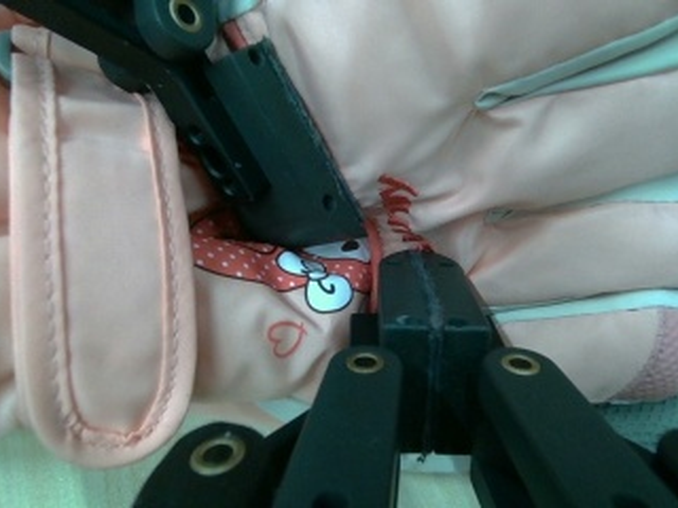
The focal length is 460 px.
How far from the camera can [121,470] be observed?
0.378 feet

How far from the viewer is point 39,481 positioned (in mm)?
124

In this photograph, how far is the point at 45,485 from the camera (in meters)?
0.12

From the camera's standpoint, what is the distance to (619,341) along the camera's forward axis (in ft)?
0.38
